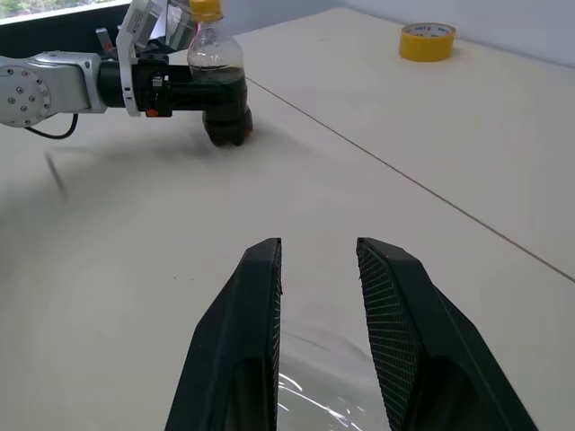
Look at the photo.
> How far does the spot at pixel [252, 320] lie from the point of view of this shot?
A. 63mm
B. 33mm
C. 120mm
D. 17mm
A. 63mm
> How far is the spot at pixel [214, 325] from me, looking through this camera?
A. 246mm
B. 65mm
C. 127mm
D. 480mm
B. 65mm
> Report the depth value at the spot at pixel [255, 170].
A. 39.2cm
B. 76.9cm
A. 39.2cm
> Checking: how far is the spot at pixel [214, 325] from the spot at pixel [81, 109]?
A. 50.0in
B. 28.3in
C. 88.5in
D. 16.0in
D. 16.0in
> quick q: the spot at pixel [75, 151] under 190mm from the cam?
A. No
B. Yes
A. No
